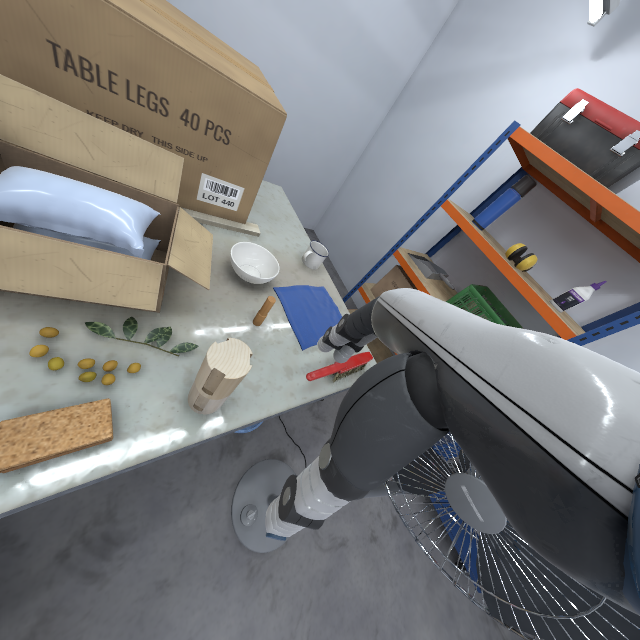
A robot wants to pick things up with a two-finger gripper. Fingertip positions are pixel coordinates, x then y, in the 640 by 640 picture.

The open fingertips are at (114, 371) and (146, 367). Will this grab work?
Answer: No

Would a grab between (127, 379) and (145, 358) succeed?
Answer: Yes

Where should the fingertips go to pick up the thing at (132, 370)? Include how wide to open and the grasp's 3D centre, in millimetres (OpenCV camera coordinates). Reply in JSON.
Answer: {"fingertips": [[125, 364], [144, 371]], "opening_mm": 34, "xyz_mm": [-352, 91, 444]}

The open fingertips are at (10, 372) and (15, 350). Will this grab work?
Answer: No

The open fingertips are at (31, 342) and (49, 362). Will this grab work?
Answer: No

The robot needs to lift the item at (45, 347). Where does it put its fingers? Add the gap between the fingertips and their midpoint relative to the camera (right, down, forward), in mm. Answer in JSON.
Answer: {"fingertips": [[19, 358], [59, 346]], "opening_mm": 45, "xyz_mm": [-461, 53, 386]}

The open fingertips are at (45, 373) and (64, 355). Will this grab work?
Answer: Yes

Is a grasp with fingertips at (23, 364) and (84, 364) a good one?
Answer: No

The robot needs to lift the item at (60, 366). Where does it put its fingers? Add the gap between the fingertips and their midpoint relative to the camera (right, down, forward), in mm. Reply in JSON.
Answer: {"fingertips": [[38, 383], [70, 346]], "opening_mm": 69, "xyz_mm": [-439, 73, 388]}

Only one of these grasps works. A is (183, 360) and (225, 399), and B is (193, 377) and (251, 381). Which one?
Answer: B

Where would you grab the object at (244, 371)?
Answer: [[199, 352], [250, 378]]

